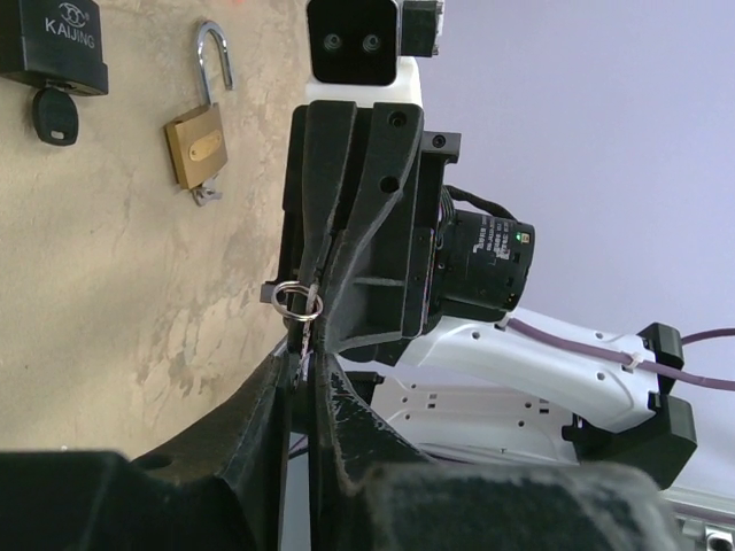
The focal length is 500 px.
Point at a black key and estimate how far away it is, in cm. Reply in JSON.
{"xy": [54, 115], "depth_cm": 25.3}
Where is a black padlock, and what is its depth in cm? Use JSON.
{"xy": [52, 46], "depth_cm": 23.8}
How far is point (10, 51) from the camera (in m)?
0.230
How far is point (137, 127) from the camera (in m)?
0.340
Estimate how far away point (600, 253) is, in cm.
68.7
